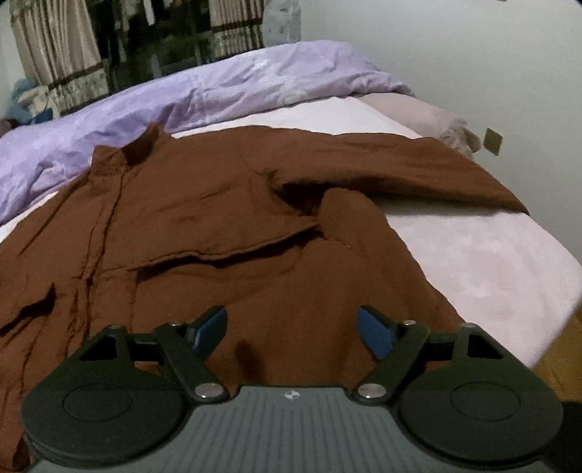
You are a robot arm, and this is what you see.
Query: how far away is point (415,232) from the crumpled purple duvet @ (216,93)
I need it in cm. A rough figure will do. Say it as you would aloud. If it isn't there, say 'None'.
Result: Fifty-two centimetres.
Query: Is the camera closer to point (246,369) than to point (379,212)?
Result: Yes.
Query: Is there a large brown jacket in view?
Result: Yes.
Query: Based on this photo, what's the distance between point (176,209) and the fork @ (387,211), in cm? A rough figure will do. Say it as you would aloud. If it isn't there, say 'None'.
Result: None
